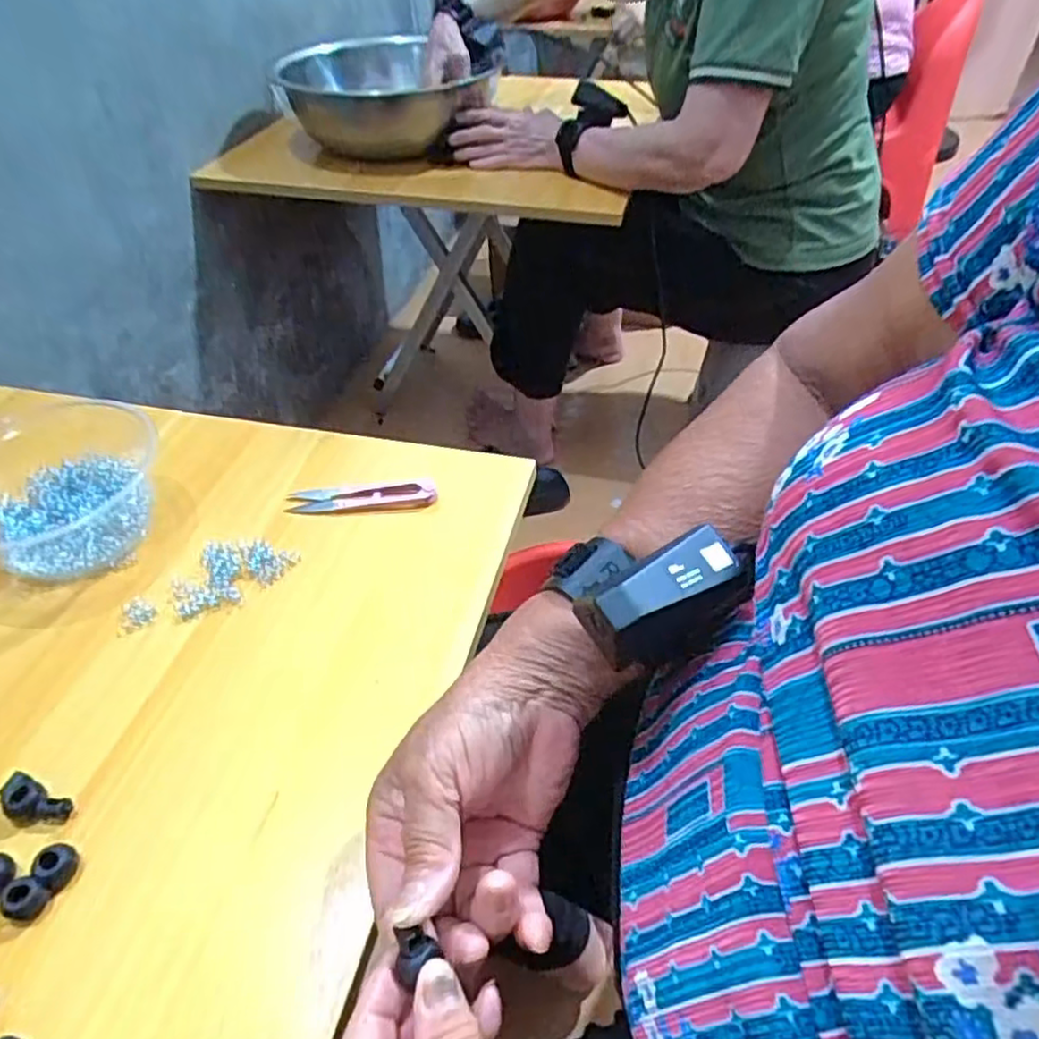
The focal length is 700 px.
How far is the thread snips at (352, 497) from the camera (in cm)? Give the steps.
Edge pixels: (287, 503), (437, 492)
Real size ≈ 10.4 cm
Size in the image = √((437 − 287)² + (503 − 492)²) = 150 px
Distance from the camera = focal length × real size / size in the image = 700 × 10.4 / 150 = 48.5 cm
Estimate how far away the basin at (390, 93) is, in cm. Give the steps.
Edge pixels: (273, 89), (495, 89)
Real size ≈ 29.6 cm
Size in the image = 495 − 273 = 222 px
Distance from the camera = focal length × real size / size in the image = 700 × 29.6 / 222 = 93.3 cm
